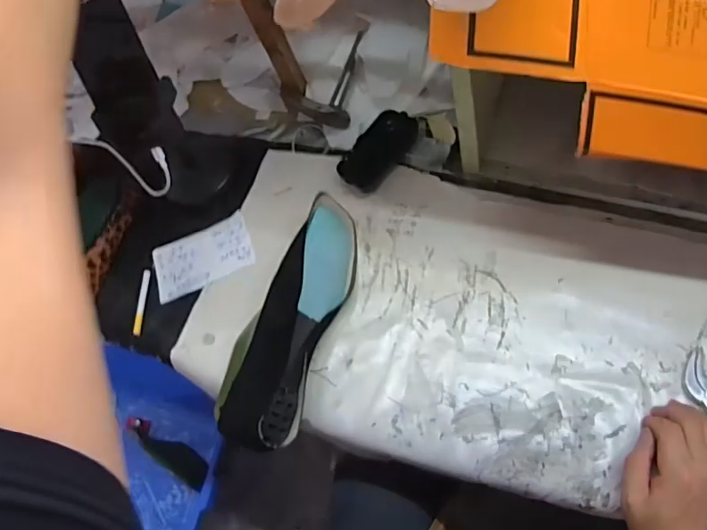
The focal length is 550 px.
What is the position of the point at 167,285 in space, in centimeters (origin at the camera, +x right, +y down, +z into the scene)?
(-22.1, 2.9, 63.6)

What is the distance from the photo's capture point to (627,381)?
1.531 ft

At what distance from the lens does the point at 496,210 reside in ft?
1.896

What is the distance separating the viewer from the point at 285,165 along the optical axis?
672 mm

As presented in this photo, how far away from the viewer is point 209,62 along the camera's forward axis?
30.24 inches

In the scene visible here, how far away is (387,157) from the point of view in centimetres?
60.9

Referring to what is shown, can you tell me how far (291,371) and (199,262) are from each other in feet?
0.676

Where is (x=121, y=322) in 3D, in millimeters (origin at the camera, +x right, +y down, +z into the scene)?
(-275, 78, 623)

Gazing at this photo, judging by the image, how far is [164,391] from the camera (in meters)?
1.428

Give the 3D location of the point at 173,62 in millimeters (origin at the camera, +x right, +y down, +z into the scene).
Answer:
(-281, -312, 784)

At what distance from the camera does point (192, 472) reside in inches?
49.21

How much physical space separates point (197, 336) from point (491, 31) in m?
0.434

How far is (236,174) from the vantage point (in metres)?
0.683

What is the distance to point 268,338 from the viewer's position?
0.504 meters
